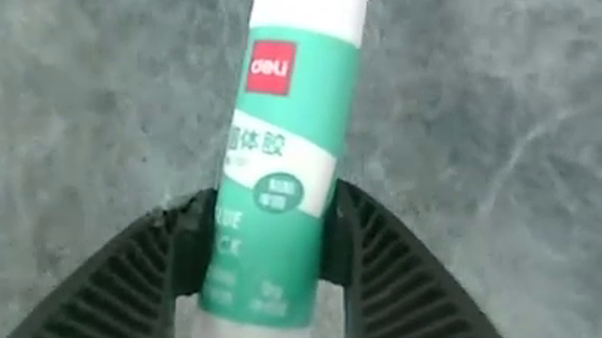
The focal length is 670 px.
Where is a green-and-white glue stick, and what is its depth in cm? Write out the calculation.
Location: (251, 335)
Opposite edges: (228, 145), (334, 165)
Size in the image = sqrt((334 - 228)^2 + (165 - 145)^2) = 108 px
Actual size ≈ 2.0 cm
Distance from the camera = focal length * actual size / size in the image = 670 * 2.0 / 108 = 12.4 cm
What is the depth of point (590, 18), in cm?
18.1
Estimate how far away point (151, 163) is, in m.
0.181
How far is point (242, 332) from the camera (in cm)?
11.8
